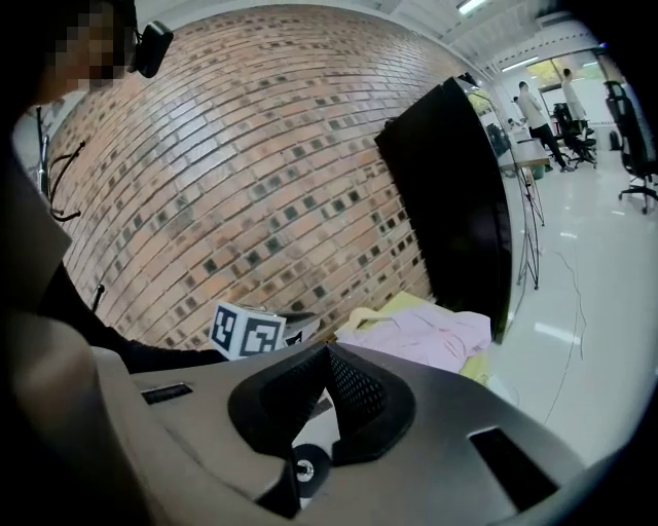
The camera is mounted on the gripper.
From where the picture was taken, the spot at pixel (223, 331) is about 179 mm away.
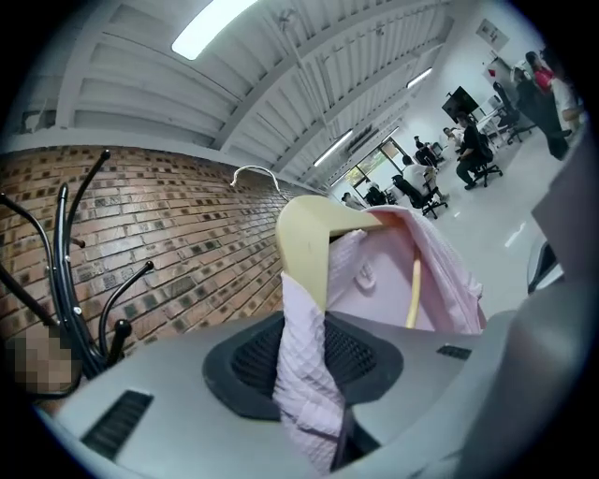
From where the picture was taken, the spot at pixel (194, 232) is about 847 mm away.
